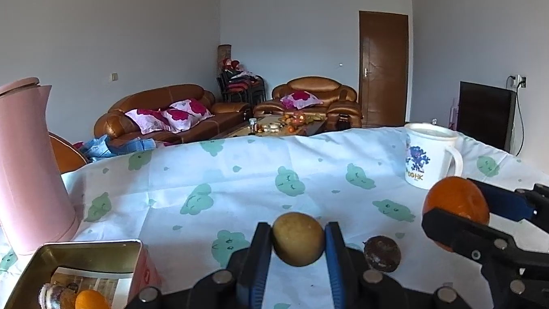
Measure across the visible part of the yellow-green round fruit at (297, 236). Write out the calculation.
True size ≈ 2.7 cm
Opposite edges: (297, 212), (297, 267)
Size in pixels = 267 - 212 = 55 px
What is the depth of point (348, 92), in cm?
373.4
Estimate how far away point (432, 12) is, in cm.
259.5
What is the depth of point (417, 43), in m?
3.402
